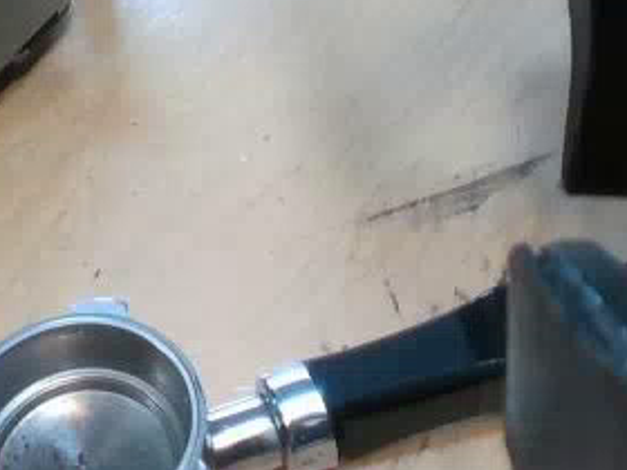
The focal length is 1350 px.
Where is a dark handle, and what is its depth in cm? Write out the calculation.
Location: (413, 381)
Edge pixels: (406, 330), (441, 424)
Apparent span = √((441 - 406)² + (424 - 330)²) = 100 px
Actual span ≈ 2.4 cm
Depth = focal length × actual span / apparent span = 1350 × 2.4 / 100 = 32.4 cm
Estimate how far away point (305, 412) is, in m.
0.327
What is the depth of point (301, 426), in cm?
32.6
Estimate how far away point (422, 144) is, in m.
0.434
